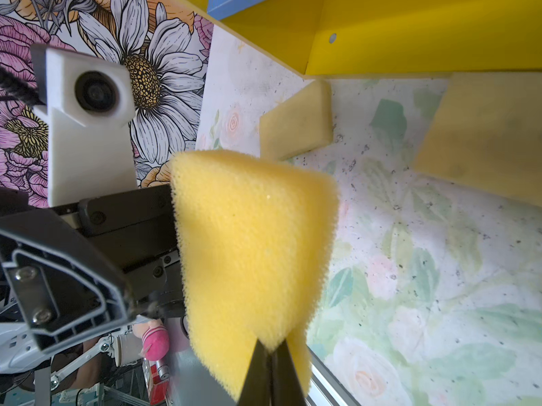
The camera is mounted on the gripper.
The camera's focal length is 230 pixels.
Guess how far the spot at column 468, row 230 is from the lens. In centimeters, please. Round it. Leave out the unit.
17
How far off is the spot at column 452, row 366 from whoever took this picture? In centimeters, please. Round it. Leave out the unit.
17
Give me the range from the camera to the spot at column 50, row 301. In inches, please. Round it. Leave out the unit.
4
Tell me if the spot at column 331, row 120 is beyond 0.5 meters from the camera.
no
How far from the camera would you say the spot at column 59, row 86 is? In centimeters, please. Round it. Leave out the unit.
12
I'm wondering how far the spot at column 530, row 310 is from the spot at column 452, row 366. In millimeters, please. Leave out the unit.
68
